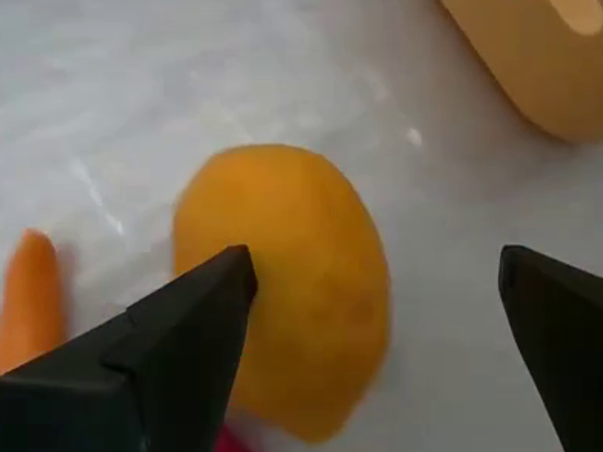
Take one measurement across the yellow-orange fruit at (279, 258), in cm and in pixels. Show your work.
Real span: about 6.9 cm
Edges: (231, 147), (347, 416)
Span in the image = sqrt((347 - 231)^2 + (416 - 147)^2) = 293 px
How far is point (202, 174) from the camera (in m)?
0.12
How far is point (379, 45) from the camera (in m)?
0.17
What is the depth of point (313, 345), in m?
0.11
